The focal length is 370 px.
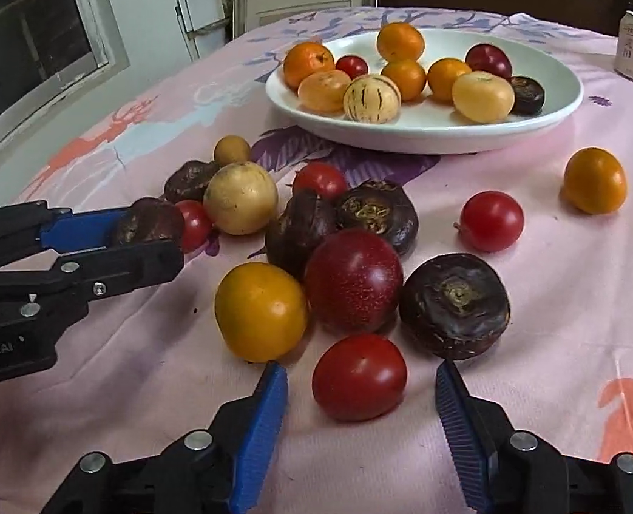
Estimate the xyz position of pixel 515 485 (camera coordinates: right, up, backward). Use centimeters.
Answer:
(4.0, -4.7, -5.9)

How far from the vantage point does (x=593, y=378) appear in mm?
106

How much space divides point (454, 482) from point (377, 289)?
7.1 centimetres

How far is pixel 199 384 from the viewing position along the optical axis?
0.14 metres

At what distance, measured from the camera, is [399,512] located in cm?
9.3

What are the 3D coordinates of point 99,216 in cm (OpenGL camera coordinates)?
(-10.8, 2.1, -16.2)

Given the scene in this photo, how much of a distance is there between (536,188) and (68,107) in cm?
135.4

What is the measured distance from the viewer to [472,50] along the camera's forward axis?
26.0 cm

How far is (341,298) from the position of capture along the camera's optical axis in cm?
12.9

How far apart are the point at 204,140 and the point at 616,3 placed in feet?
4.01

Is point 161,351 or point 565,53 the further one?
point 565,53

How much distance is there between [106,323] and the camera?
7.12 inches

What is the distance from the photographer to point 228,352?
154 mm

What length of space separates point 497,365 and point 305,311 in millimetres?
75

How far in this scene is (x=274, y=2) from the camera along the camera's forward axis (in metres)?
1.22

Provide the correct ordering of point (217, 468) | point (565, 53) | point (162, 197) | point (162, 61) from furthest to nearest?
point (162, 61) > point (565, 53) > point (162, 197) > point (217, 468)

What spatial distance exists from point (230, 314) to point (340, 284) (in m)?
0.04

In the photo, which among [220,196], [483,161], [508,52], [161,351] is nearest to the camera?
[161,351]

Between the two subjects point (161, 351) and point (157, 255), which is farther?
point (161, 351)

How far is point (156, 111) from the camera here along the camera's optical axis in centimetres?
38.5

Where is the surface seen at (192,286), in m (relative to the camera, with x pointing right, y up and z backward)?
(-0.065, -0.015, -0.187)

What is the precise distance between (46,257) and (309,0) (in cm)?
133.0
